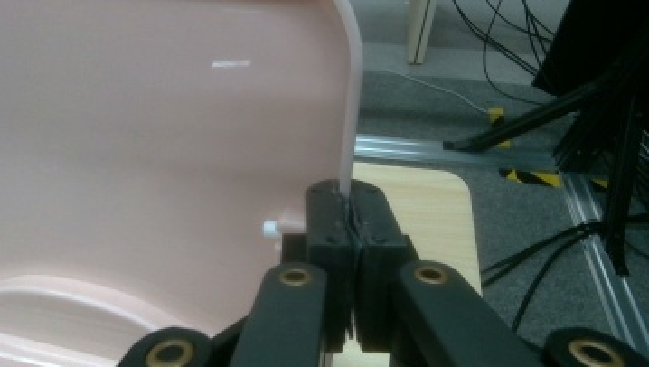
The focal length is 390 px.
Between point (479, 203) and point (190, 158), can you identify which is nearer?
point (190, 158)

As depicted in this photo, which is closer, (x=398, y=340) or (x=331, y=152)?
(x=398, y=340)

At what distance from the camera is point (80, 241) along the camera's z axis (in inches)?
7.28

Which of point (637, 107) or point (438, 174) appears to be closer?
point (438, 174)

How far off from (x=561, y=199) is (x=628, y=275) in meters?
0.242

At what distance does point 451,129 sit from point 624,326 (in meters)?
0.685

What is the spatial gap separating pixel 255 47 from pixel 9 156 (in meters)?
0.137

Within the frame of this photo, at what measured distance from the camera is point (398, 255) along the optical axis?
0.080 metres

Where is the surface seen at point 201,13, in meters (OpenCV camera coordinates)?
(-0.050, -0.069, 0.156)

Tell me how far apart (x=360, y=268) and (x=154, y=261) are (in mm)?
135

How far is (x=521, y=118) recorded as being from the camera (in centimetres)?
112.6

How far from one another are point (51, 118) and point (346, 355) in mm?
237

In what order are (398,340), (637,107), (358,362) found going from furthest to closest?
(637,107) > (358,362) > (398,340)

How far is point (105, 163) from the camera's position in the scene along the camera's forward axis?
0.181 meters

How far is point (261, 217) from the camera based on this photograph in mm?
171

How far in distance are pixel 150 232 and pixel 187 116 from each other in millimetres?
58

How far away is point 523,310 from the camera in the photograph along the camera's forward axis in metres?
0.937

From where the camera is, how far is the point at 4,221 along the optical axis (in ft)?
0.616

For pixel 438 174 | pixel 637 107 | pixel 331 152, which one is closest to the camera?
pixel 331 152

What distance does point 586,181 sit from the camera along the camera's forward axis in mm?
1169

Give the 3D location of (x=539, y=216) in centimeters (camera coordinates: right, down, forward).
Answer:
(58.8, 8.9, 109.9)

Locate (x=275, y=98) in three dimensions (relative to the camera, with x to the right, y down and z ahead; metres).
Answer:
(-0.020, -0.035, 0.161)

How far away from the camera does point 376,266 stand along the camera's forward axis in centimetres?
8.0
